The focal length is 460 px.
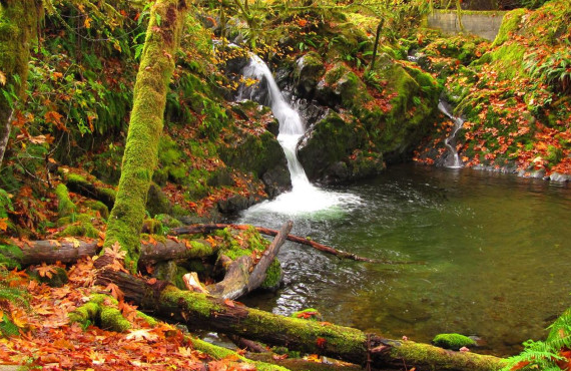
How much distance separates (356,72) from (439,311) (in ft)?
41.0

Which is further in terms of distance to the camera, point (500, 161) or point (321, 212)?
point (500, 161)

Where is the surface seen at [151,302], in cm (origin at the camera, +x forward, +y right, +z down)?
(420, -122, 107)

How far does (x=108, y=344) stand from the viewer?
11.0ft

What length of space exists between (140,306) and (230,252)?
107 inches

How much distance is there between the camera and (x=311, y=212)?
11305 mm

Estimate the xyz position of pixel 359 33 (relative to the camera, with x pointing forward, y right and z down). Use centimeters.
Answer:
(1861, 298, -611)

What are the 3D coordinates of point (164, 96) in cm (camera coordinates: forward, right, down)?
(566, -147, -108)

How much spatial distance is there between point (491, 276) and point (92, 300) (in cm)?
616

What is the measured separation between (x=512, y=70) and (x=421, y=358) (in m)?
17.3

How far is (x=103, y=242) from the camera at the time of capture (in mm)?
4953

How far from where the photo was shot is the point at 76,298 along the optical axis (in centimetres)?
406

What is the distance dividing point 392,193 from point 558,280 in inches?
244

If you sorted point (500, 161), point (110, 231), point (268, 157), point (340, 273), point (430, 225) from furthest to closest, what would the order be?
point (500, 161), point (268, 157), point (430, 225), point (340, 273), point (110, 231)

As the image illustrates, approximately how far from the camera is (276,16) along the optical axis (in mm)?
14594

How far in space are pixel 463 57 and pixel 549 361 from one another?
19.5 metres

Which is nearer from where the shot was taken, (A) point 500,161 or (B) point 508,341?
(B) point 508,341

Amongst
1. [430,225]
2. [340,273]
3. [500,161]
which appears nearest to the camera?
[340,273]

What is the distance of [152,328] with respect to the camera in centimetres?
372

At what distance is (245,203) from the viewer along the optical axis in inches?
437

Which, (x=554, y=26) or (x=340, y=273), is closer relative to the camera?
(x=340, y=273)

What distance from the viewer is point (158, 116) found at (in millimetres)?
5573

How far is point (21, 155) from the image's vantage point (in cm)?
552
